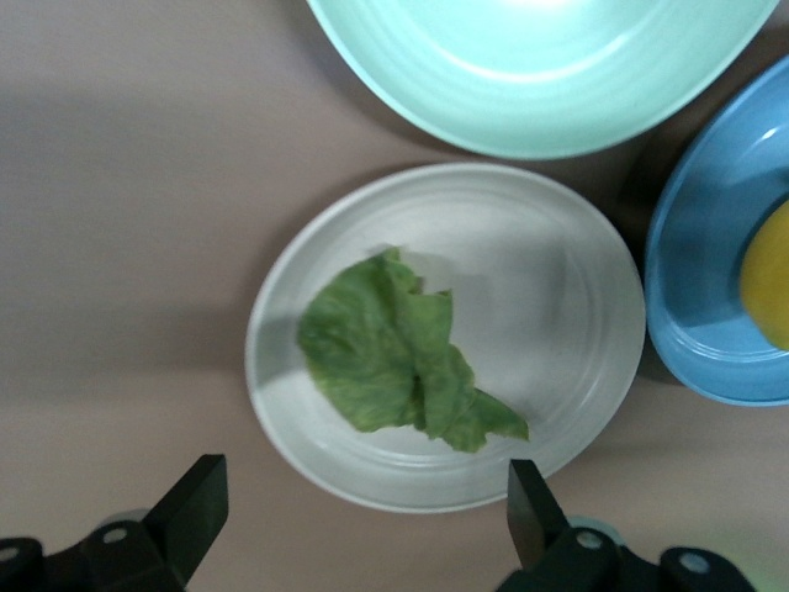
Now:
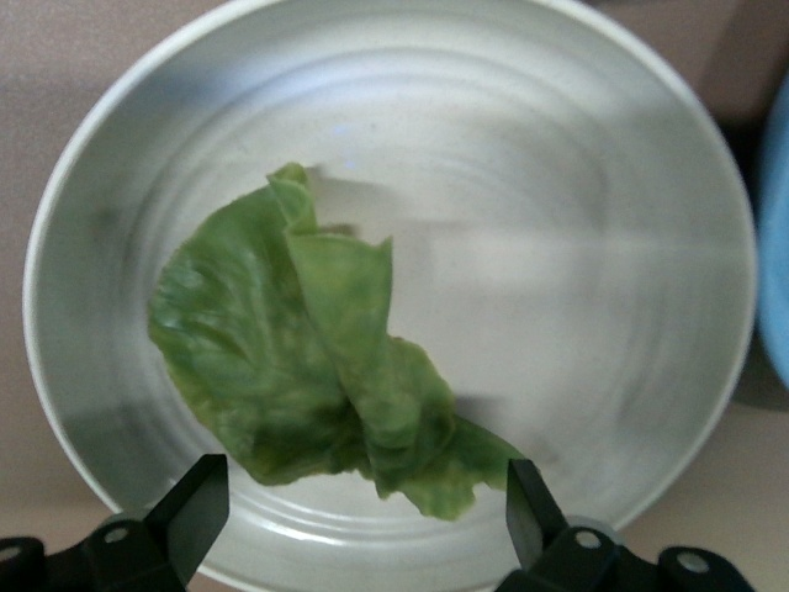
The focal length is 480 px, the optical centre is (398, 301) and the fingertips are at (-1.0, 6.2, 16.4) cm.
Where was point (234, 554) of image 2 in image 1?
[338, 477]
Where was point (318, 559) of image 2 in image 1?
[388, 481]
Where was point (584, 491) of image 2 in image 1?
[553, 434]
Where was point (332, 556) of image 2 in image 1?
[396, 479]
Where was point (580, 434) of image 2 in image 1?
[550, 399]
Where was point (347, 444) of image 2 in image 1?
[412, 407]
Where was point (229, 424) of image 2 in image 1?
[341, 394]
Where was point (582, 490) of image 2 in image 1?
[551, 432]
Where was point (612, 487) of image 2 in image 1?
[569, 431]
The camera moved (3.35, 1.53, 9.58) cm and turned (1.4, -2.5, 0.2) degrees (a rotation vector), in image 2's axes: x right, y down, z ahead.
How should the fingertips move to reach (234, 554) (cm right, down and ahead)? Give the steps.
In image 1: (338, 477)
Lens distortion: small
Without the rotation = (338, 477) rotated by (-1.4, 2.5, -0.2) degrees = (359, 490)
Shift in x = 359 - 234 = 125 px
Pixels from centre = 359 - 398 = -39 px
Depth = (focal length * move right - pixels from centre * move ahead) / shift = (480 * 3.35 - (-39) * 9.58) / 125 = (1608 - (-373.62)) / 125 = 1981.62 / 125 = 15.9 cm
Right of the camera = (x - centre x) * depth / focal length = (234 - 398) * 15.9 / 480 = -5.4 cm
Down from the camera = (y - centre y) * depth / focal length = (554 - 301) * 15.9 / 480 = 8.4 cm
Offset = (right, down, depth) - fingertips = (-5.4, 8.4, 15.9) - (-1.0, 6.2, 16.4) = (-4.4, 2.2, -0.5) cm
Between the fingers? no
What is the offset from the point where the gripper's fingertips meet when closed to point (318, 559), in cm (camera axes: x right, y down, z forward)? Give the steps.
In image 1: (388, 481)
Lens distortion: small
Without the rotation = (388, 481) rotated by (-1.4, 2.5, -0.2) degrees = (410, 495)
Shift in x = 410 - 318 = 92 px
Pixels from centre = 410 - 398 = 12 px
Depth = (focal length * move right - pixels from centre * move ahead) / shift = (480 * 3.35 - 12 * 9.58) / 92 = (1608 - 114.96) / 92 = 1493.04 / 92 = 16.2 cm
Right of the camera = (x - centre x) * depth / focal length = (318 - 398) * 16.2 / 480 = -2.7 cm
Down from the camera = (y - centre y) * depth / focal length = (559 - 301) * 16.2 / 480 = 8.7 cm
Offset = (right, down, depth) - fingertips = (-2.7, 8.7, 16.2) - (-1.0, 6.2, 16.4) = (-1.7, 2.5, -0.2) cm
Between the fingers? no
